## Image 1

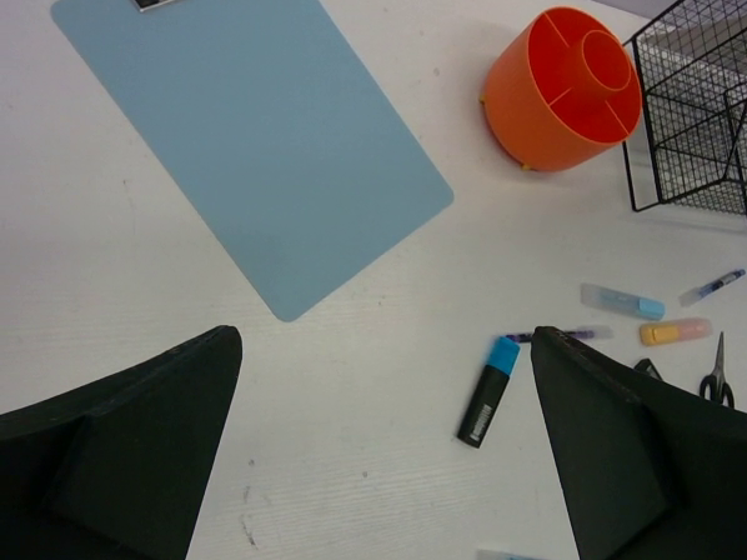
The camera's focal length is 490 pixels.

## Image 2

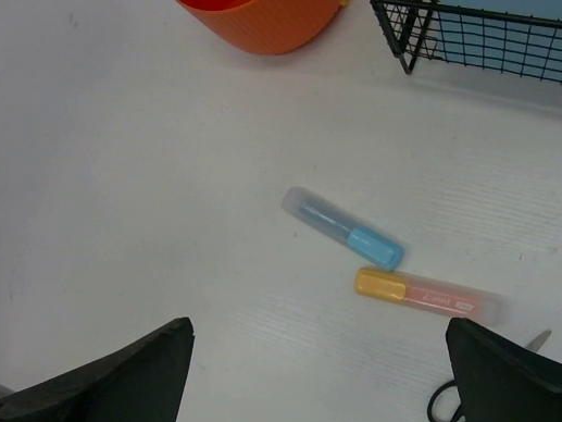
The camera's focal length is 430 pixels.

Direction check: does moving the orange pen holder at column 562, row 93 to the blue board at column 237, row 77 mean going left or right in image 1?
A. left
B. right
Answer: A. left
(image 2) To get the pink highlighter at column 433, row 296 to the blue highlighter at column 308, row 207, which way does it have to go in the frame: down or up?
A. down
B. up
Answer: B. up
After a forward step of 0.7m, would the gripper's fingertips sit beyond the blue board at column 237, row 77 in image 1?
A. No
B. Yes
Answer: B. Yes
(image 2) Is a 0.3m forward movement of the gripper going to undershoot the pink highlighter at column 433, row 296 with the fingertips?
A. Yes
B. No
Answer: B. No
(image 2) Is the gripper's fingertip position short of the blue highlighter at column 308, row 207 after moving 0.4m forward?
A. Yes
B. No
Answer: B. No
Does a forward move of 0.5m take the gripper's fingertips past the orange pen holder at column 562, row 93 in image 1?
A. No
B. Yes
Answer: B. Yes
